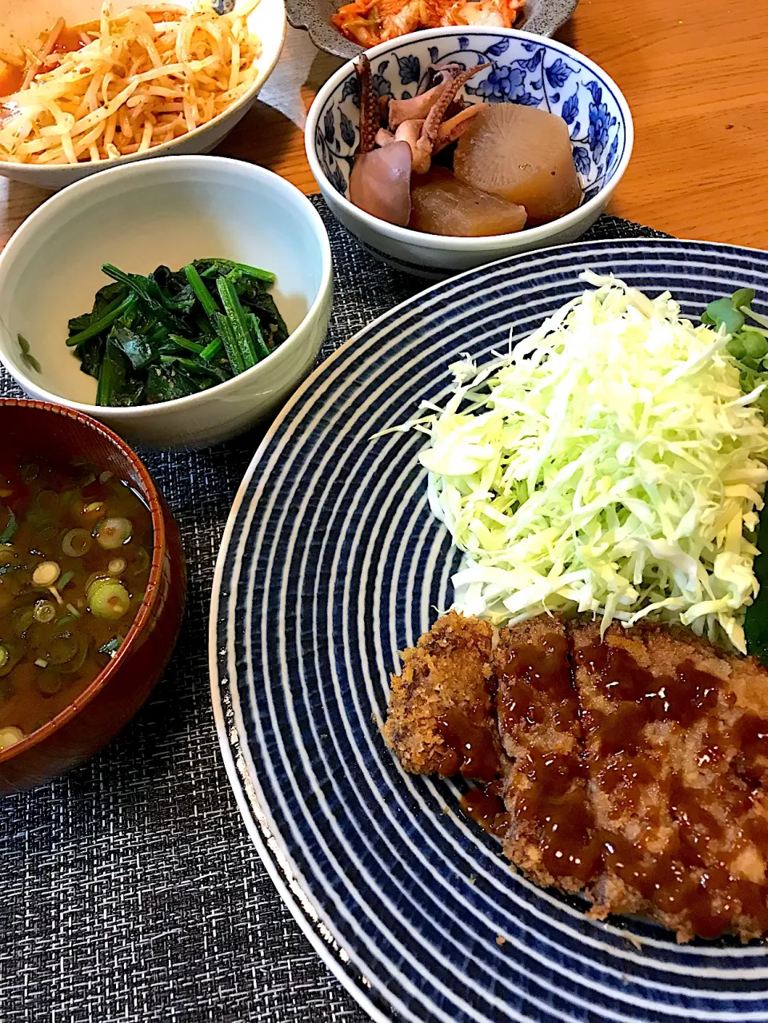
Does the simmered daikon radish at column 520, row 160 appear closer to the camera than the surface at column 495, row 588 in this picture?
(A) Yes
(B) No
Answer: B
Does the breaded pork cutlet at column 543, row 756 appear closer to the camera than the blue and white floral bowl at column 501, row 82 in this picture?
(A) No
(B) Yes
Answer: B
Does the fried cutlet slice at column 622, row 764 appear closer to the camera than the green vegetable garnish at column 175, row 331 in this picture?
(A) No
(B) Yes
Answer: B
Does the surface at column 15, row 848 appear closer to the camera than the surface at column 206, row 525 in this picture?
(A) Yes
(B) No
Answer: A
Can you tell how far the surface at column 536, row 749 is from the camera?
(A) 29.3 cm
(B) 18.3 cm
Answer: A
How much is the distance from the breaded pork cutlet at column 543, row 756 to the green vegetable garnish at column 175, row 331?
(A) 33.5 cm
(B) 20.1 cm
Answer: B
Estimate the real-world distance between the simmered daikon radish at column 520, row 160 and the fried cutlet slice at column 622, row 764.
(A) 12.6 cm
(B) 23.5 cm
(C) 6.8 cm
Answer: B
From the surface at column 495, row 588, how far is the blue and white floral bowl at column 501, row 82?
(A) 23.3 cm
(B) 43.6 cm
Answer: A
